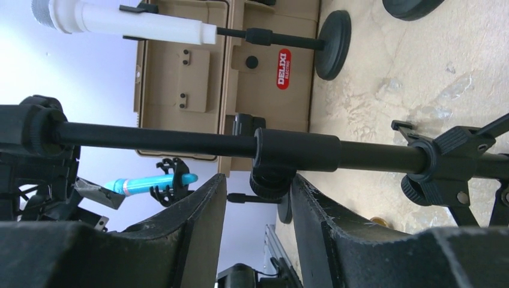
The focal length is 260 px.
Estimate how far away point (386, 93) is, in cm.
28.5
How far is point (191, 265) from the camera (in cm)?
7.1
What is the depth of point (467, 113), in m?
0.187
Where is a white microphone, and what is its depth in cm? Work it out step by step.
Position in the image: (73, 16)
Endpoints: (33, 13), (216, 29)
Size in pixels = sqrt((216 - 33)**2 + (29 - 13)**2) = 184 px
Physical size ~ 23.1 cm
Distance from the camera = focal length * physical size / size in pixels = 260 * 23.1 / 184 = 32.6 cm
